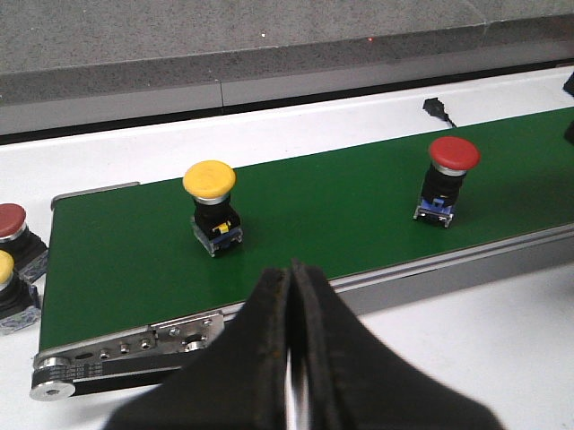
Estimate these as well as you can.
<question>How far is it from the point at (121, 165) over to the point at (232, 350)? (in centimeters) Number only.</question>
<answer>50.9</answer>
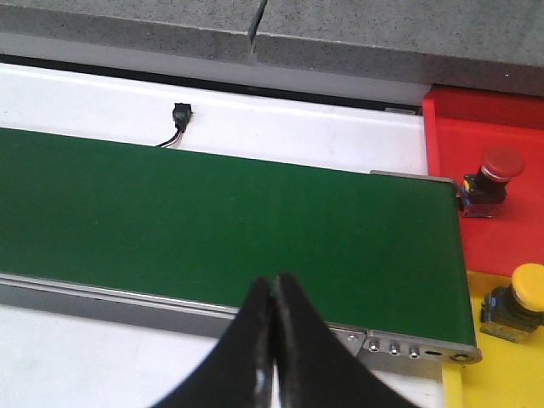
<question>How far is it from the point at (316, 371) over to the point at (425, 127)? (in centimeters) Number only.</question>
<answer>45.3</answer>
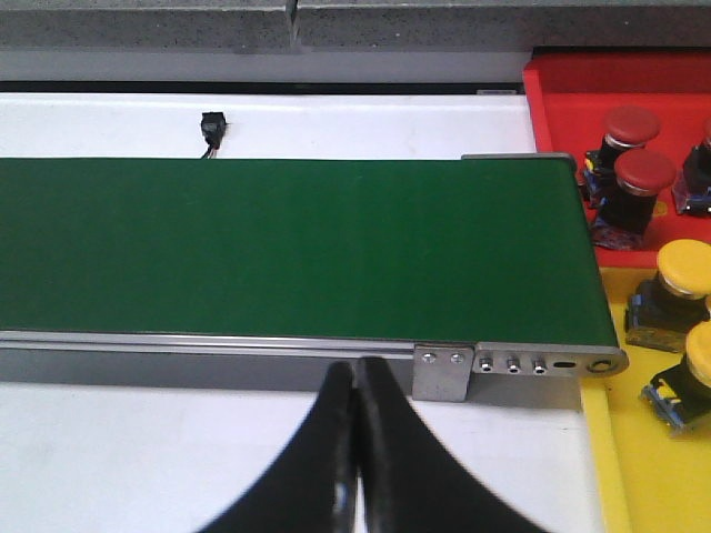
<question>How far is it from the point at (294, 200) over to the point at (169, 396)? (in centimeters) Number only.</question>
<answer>15.5</answer>
